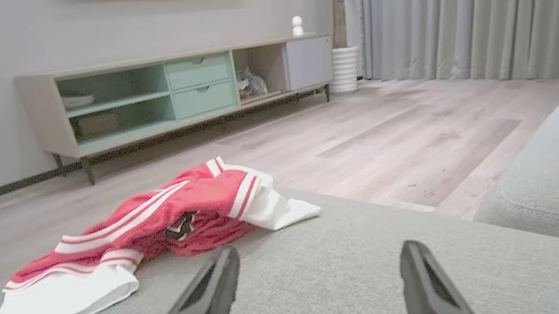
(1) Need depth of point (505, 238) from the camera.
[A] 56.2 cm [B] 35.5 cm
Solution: B
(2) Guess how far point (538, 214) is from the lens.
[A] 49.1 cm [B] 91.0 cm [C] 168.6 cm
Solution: A
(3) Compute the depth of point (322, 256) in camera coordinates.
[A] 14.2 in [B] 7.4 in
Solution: A
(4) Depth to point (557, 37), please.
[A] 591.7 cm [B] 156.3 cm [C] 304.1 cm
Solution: C
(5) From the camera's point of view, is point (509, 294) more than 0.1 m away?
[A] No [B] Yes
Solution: B
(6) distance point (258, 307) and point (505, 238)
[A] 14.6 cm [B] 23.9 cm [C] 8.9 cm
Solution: B
